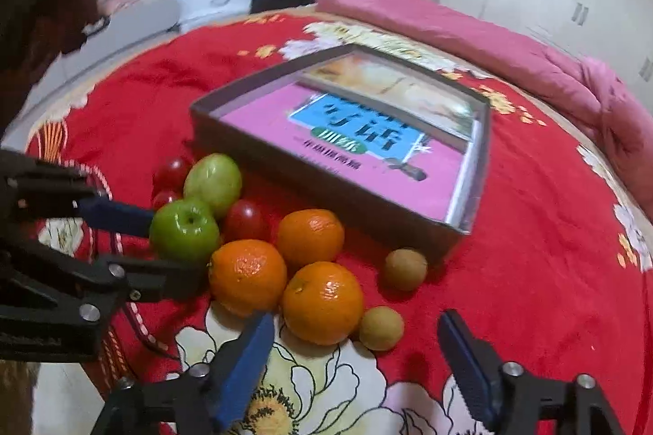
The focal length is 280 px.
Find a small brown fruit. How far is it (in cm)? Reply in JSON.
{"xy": [381, 328], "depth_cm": 12.9}
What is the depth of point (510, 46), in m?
0.536
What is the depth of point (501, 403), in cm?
6.1
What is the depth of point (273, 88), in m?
0.256
